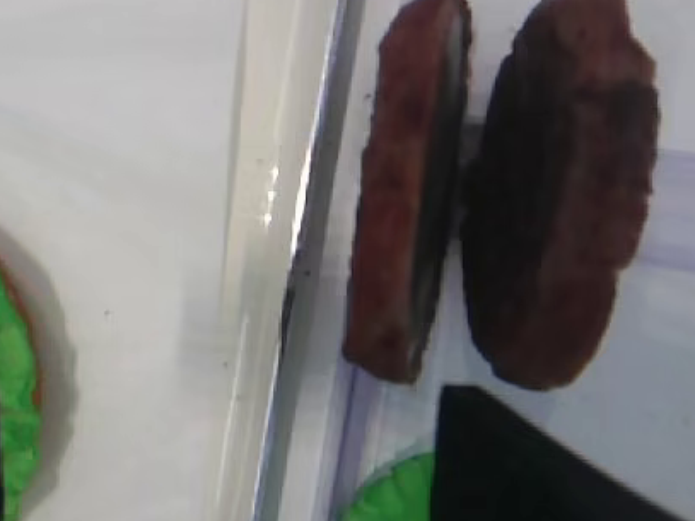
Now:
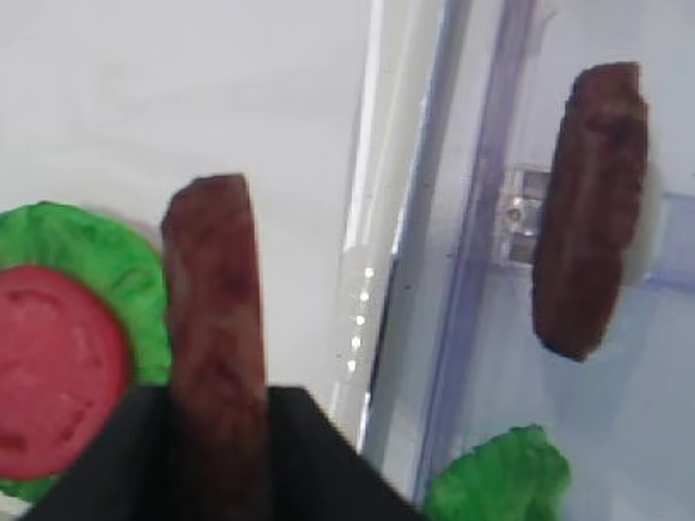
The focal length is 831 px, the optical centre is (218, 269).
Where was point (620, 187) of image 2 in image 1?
[626, 184]
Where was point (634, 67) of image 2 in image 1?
out of view
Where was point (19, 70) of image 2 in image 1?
out of view
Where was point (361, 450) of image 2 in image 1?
[262, 479]
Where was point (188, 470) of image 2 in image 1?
moved
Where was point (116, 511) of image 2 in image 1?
on the gripper
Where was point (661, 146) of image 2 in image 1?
hidden
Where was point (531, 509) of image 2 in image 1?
out of view
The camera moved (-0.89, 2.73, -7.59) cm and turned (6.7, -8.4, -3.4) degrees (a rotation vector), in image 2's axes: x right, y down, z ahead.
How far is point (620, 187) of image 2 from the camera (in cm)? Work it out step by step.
Same point in image 1: (626, 184)
Lens distortion: small
Corrected for the turn = (626, 184) rotated by (-6.7, 8.4, 3.4) degrees = (790, 309)
Parallax in x = 790 − 620 = 170 px
Pixels from centre = 790 − 218 = 572 px
Depth = (focal length × move right − pixels from centre × move ahead) / parallax = (831 × (-0.89) − 572 × (-7.59)) / 170 = (-739.59 − (-4341.48)) / 170 = 3601.89 / 170 = 21.2 cm
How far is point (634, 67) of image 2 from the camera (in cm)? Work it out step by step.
Same point in image 1: out of view, so can't triangulate
Depth ≈ 23.8 cm
